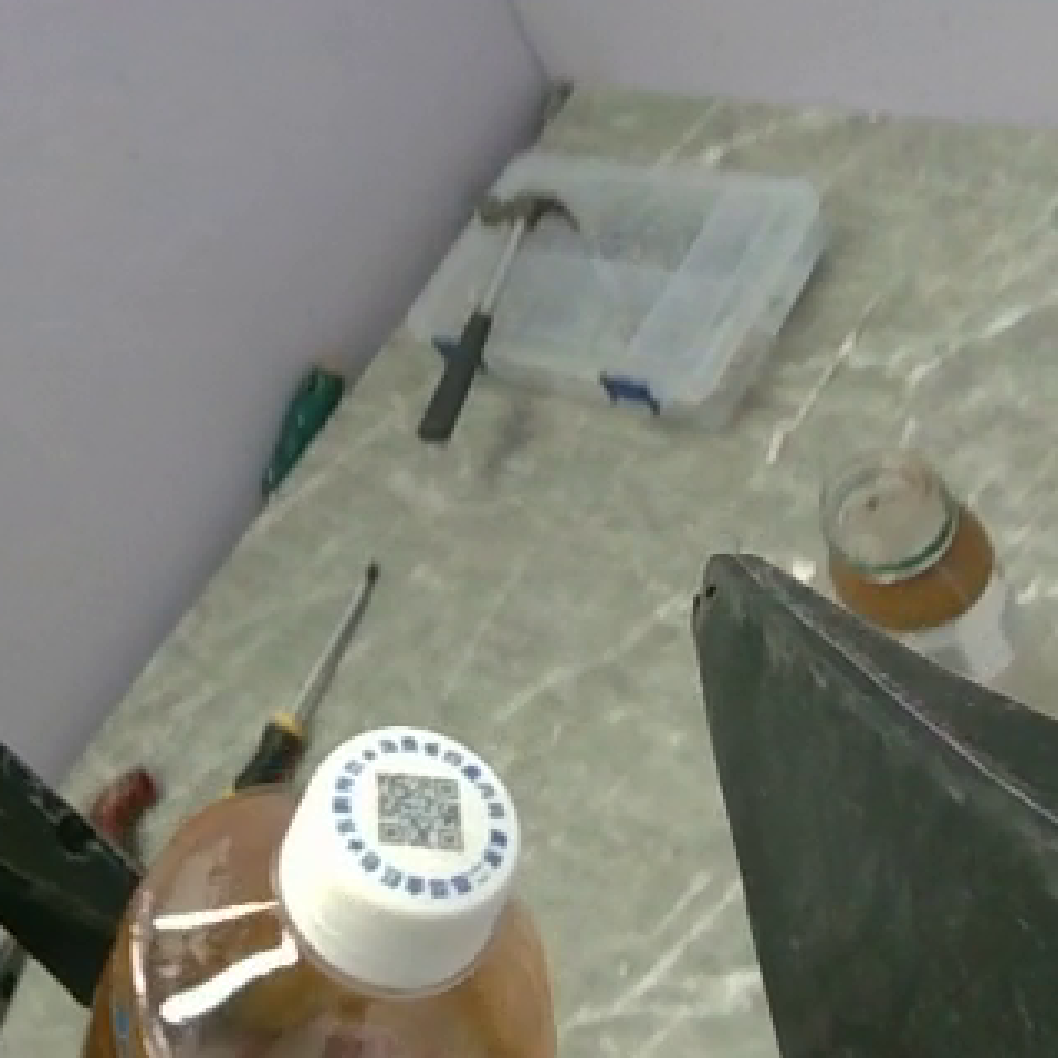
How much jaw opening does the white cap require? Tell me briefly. Somewhere near 0.028 m.
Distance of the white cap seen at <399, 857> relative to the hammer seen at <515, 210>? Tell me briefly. 0.659 m
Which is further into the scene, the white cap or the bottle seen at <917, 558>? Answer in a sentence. The farther one is the bottle.
